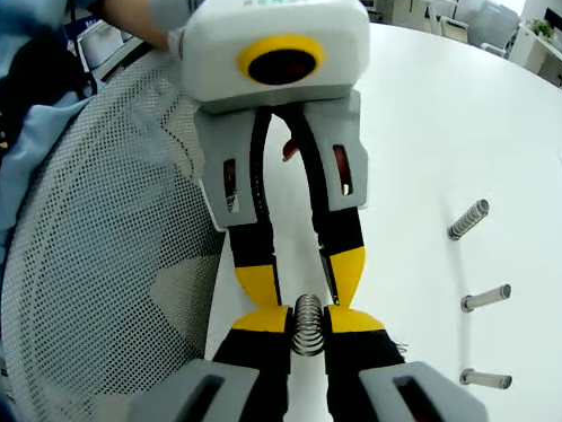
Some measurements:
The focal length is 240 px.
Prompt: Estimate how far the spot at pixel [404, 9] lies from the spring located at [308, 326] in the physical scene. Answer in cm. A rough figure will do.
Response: 275 centimetres

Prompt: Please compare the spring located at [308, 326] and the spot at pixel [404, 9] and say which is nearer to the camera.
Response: the spring located at [308, 326]

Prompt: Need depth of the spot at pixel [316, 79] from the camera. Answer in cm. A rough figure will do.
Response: 8 centimetres

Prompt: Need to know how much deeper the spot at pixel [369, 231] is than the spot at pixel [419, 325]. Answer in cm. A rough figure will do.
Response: 5 centimetres

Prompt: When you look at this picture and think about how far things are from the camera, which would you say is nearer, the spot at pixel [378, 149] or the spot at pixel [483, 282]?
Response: the spot at pixel [483, 282]

